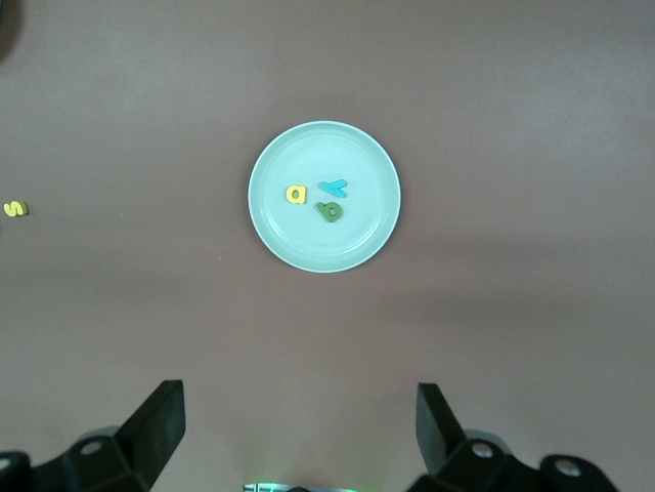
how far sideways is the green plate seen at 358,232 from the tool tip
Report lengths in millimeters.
54 millimetres right

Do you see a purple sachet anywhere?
No

